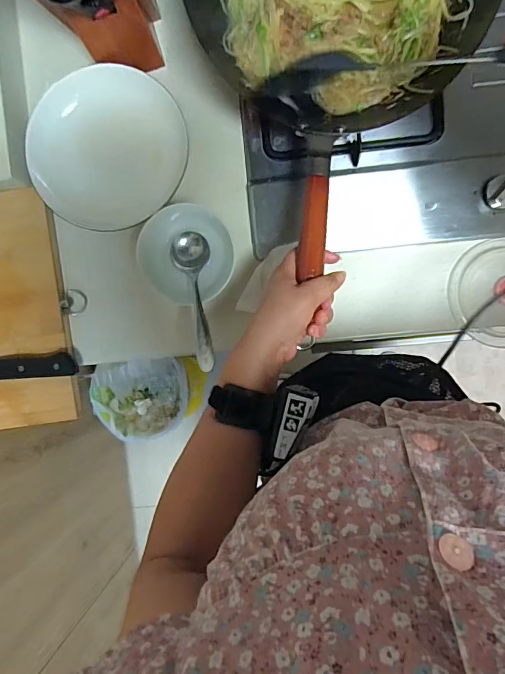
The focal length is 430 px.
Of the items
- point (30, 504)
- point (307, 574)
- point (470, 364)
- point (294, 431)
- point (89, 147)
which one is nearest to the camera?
point (307, 574)

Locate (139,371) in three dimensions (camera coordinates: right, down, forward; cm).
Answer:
(-28.8, 9.0, 112.5)

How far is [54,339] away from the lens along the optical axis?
22.54 inches

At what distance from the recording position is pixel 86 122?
525mm

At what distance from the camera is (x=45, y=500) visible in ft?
3.11

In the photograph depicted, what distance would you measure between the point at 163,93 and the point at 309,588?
53.1 centimetres

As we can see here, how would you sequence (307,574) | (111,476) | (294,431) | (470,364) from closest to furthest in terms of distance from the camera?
(307,574) < (294,431) < (111,476) < (470,364)

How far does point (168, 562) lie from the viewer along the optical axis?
354 mm

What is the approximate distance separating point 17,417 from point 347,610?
0.53m

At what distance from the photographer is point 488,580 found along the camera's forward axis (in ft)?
0.59

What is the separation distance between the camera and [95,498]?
3.641 feet

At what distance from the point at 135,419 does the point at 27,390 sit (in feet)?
2.29

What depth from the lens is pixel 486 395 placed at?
1.31m

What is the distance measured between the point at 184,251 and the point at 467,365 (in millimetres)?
1127

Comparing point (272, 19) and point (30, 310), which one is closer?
point (272, 19)

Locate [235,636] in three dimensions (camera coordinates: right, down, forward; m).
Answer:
(-0.008, 0.141, 0.200)

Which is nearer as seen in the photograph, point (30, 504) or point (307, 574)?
point (307, 574)

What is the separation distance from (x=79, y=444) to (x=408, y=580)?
102.7 cm

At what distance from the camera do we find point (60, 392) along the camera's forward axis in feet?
1.82

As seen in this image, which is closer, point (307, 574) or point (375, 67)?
point (307, 574)

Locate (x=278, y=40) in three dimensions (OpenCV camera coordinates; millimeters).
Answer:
(29, -316, 463)

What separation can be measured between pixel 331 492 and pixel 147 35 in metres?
0.55

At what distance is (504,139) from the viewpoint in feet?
1.93
